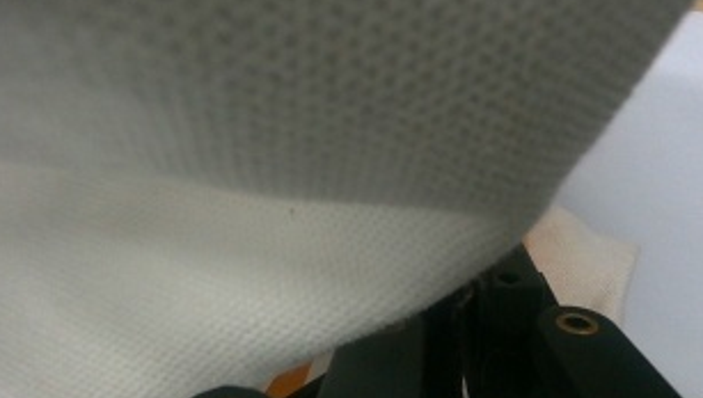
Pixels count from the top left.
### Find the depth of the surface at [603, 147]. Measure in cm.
It's 21.5 cm away.

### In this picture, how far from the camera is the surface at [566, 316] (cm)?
It's 7.1 cm away.

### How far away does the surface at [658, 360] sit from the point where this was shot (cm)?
The surface at [658, 360] sits about 14.5 cm away.

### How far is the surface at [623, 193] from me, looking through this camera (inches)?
7.6 in from the camera.

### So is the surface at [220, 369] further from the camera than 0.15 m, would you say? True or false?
False

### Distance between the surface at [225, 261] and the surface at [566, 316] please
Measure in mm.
Looks like 57 mm.

